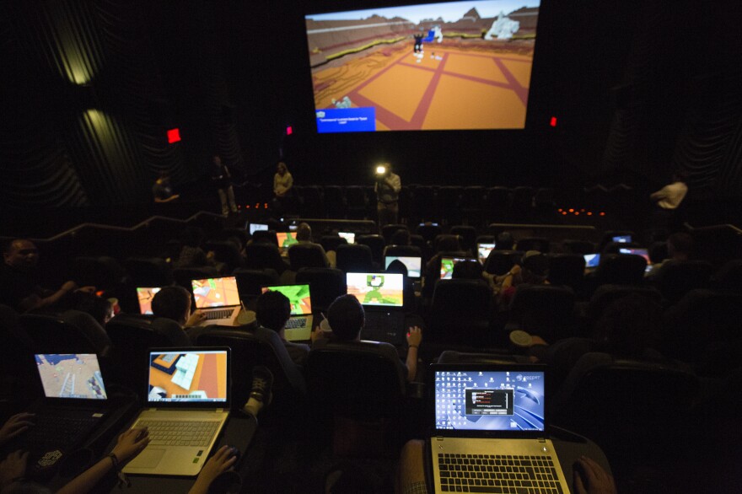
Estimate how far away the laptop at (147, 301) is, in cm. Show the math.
Endpoints: (148, 287), (148, 315)
Physical size ≈ 26.5 cm
Apparent size = 315 - 287 = 28 px
Focal length ≈ 340 px
Depth = focal length × physical size / apparent size = 340 × 26.5 / 28 = 321.8 cm
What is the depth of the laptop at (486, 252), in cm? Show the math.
Endpoints: (482, 242), (482, 263)
Physical size ≈ 29.5 cm
Apparent size = 263 - 242 = 21 px
Depth = focal length × physical size / apparent size = 340 × 29.5 / 21 = 477.6 cm
